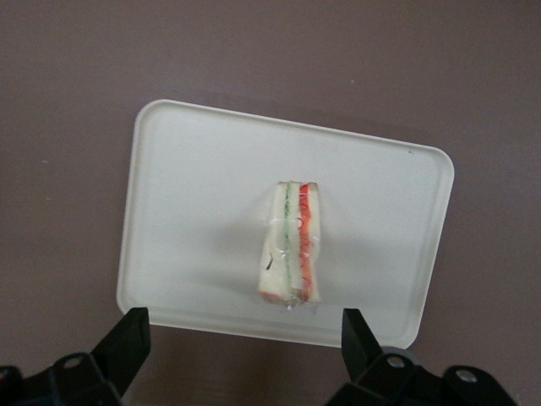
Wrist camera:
### Between pixel (385, 134) and pixel (84, 255), how far is it (inches)? Reply in plain English.
Pixel (385, 134) lies at a distance from pixel (84, 255) of about 15.2 inches.

### Tell me the distance from the viewpoint to pixel (64, 139). (in inches) Reply in plain English.
From the look of it, pixel (64, 139) is 14.6 inches from the camera.

### pixel (51, 63) vs pixel (411, 293), which is further away
Reply in plain English.
Of the pair pixel (51, 63) and pixel (411, 293), the one farther out is pixel (411, 293).

### How far does pixel (84, 255) lie from the point of view of this shot (inches)? Reply in plain English.
The distance from the camera to pixel (84, 255) is 15.4 inches.

### Please report the distance between the lens and pixel (461, 306). (in inches) Reply in plain English.
From the lens, pixel (461, 306) is about 16.6 inches away.

